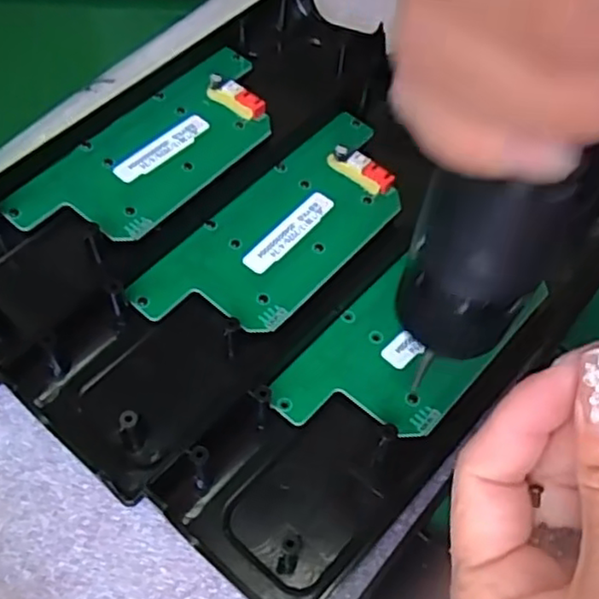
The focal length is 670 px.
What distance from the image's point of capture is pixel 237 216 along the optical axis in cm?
28.3

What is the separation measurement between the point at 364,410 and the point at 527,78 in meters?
0.153

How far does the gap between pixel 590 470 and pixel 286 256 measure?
0.508 feet

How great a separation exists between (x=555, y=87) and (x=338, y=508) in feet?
0.533

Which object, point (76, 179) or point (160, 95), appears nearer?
point (76, 179)

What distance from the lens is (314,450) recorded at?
0.236 m

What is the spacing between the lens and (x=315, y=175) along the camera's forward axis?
297mm

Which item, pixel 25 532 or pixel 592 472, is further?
pixel 25 532

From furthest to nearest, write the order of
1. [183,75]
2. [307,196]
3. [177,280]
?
1. [183,75]
2. [307,196]
3. [177,280]

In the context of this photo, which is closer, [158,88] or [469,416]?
[469,416]

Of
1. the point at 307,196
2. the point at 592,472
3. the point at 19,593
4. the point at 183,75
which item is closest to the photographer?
the point at 592,472

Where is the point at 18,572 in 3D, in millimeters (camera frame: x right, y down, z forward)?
(-92, 90, 212)

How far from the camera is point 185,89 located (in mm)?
317

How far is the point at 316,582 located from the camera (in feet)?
0.702

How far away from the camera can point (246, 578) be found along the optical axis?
21.1cm

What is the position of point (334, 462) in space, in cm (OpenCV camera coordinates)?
(1.2, 5.8, 23.5)

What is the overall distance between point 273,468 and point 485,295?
0.107 metres

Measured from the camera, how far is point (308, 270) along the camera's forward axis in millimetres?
270

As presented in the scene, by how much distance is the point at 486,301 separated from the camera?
166mm

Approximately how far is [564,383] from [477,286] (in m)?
0.030

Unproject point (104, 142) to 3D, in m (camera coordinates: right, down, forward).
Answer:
(-0.087, -0.069, 0.298)

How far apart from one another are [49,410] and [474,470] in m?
0.150

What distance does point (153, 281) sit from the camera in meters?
0.263
